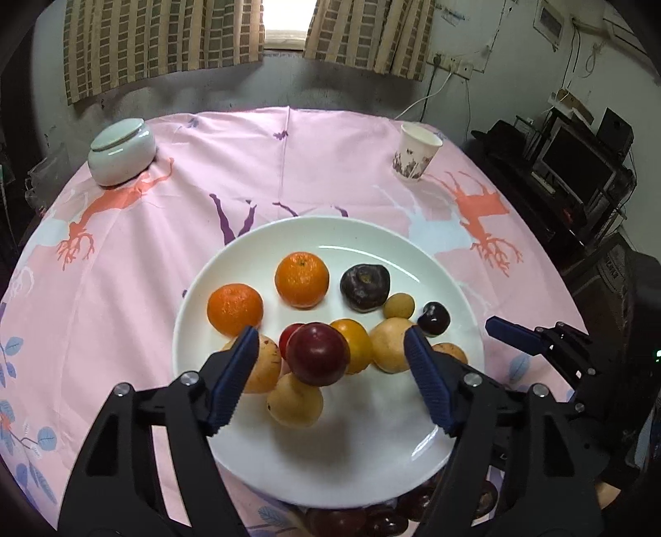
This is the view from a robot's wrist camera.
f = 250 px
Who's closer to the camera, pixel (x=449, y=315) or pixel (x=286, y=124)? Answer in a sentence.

Pretty sure it's pixel (x=449, y=315).

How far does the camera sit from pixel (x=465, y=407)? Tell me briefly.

Close to 6.2cm.

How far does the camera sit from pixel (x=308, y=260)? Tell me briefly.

Roughly 20.8cm from the viewpoint.

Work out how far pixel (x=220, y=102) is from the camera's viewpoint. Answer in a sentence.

That's 81.9cm.

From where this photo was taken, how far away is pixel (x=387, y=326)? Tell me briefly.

19.1cm or so.

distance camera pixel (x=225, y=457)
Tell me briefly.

Close to 11.6cm.

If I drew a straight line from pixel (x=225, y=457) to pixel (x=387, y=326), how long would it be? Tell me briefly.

Roughly 15.3cm.

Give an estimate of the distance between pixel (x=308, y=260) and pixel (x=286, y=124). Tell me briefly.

36.7cm

